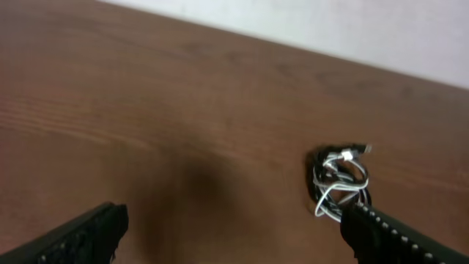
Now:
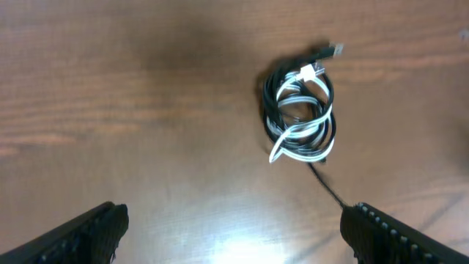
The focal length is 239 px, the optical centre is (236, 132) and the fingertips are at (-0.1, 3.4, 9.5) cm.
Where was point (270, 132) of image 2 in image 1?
[315, 189]
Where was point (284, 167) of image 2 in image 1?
[326, 225]
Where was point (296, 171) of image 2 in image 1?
[335, 230]
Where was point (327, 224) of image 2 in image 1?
out of view
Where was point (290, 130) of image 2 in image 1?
[334, 189]
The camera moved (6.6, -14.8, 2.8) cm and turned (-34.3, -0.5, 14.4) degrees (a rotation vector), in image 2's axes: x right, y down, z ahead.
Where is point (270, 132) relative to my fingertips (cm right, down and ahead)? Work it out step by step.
Same point in image 1: (315, 189)
Lens distortion: small
With the camera's turn undone = (315, 189) rotated by (34.3, 0.5, -14.4) degrees = (316, 18)
Shift in y = 18 − 132 = -114 px
Pixels from centre = 18 − 132 = -114 px
Depth = (focal length × move down − pixels from centre × move ahead) / shift = (239 × (-14.8) − (-114) × 2.8) / (-114) = (-3537.2 − (-319.2)) / (-114) = -3218 / (-114) = 28.2 cm
Right of the camera = (x − centre x) × depth / focal length = (270 − 236) × 28.2 / 239 = 4.0 cm
Down from the camera = (y − centre y) × depth / focal length = (132 − 132) × 28.2 / 239 = 0.0 cm
From the fingertips = (right, down, depth) − fingertips = (4.0, 0.0, 28.2) − (-0.1, 3.4, 9.5) = (4.1, -3.4, 18.7) cm
Between the fingers? no
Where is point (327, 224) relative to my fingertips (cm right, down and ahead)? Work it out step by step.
Same point in image 1: out of view, so can't triangulate
Depth ≈ 30.3 cm
Right of the camera ≈ 11.7 cm
Down from the camera ≈ 11.8 cm
From the fingertips = (right, down, depth) − fingertips = (11.7, 11.8, 30.3) − (-0.1, 3.4, 9.5) = (11.8, 8.4, 20.8) cm
Between the fingers? no
